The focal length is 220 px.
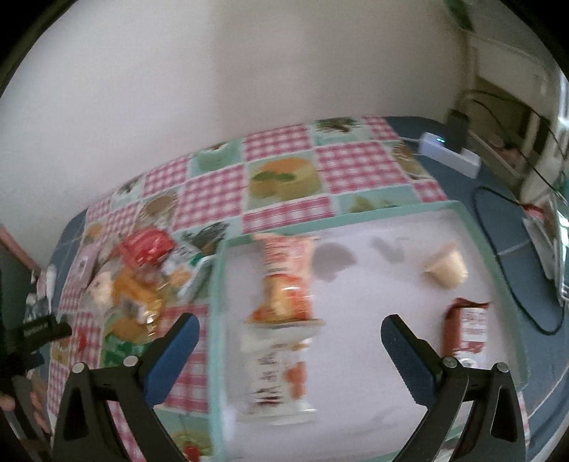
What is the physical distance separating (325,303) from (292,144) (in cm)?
28.8

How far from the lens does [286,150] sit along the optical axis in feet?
1.163

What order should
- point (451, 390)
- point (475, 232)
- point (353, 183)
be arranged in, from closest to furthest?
point (451, 390) → point (475, 232) → point (353, 183)

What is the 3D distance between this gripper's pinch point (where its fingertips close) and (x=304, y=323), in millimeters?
52

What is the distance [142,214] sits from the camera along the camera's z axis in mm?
358

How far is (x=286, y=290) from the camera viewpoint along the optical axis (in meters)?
0.175

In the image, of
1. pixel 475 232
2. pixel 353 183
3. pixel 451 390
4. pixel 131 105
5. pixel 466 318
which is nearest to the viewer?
pixel 451 390

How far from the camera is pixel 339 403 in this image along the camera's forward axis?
5.77 inches

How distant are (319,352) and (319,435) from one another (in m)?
0.078

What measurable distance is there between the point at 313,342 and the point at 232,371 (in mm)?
81

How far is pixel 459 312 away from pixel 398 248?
9.9 centimetres

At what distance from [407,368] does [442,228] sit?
21.2 centimetres

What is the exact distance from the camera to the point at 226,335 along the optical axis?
0.647 ft

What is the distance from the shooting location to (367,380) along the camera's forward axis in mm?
153

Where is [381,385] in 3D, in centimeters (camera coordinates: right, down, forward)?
(7.9, 11.4, 14.7)

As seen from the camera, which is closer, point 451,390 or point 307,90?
point 451,390

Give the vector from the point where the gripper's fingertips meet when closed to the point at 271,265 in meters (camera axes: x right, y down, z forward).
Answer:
(-0.015, -0.024, 0.057)

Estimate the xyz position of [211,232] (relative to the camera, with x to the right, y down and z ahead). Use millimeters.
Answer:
(-105, -24, 286)

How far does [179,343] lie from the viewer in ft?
0.266

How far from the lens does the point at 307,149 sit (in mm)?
349

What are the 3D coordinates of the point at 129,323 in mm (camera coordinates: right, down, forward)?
(-214, 100, 228)

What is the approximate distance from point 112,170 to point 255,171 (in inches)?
17.37

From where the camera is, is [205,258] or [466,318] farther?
[205,258]

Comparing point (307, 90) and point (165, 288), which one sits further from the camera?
point (307, 90)

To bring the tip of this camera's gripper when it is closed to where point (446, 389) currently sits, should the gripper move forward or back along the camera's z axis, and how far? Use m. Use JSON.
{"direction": "back", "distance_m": 0.082}

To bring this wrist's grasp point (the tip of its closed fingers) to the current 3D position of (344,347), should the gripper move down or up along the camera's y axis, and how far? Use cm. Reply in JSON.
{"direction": "down", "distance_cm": 4.8}

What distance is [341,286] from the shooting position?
20.7 centimetres
